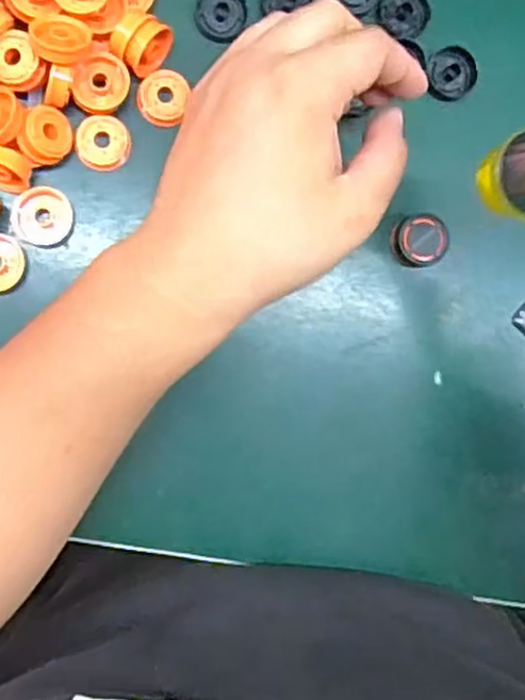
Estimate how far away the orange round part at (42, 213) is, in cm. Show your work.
Edges: (10, 216), (74, 216)
Real size ≈ 2.9 cm
Apparent size = 74 - 10 = 64 px
Focal length ≈ 740 px
Depth = focal length * real size / apparent size = 740 * 2.9 / 64 = 33.5 cm
